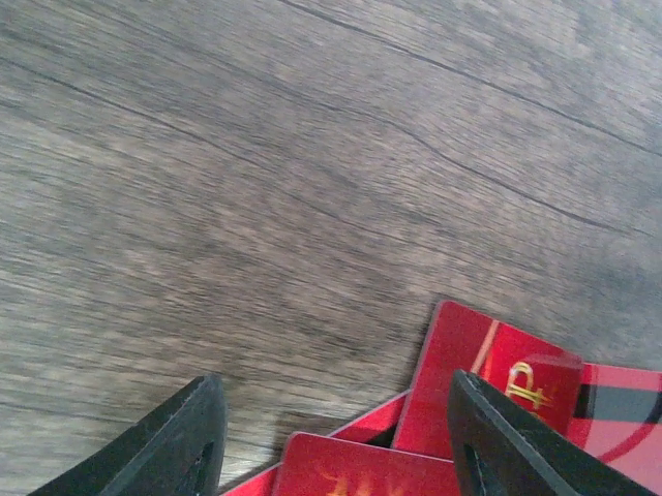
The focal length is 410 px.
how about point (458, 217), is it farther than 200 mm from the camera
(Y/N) N.
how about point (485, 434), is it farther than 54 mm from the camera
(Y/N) Y.
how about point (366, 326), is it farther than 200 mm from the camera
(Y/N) N.
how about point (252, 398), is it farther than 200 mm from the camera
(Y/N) N.
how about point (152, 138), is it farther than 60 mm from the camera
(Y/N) Y.
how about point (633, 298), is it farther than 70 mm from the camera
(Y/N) Y.
